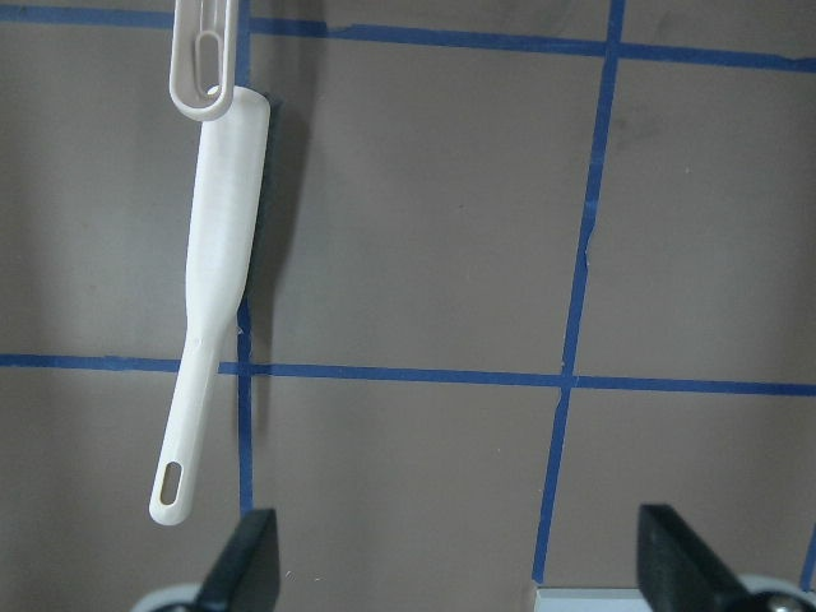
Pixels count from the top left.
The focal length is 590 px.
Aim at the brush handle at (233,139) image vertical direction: Up
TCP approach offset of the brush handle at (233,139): 20.5 cm
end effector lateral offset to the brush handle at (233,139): Left: 11.8 cm
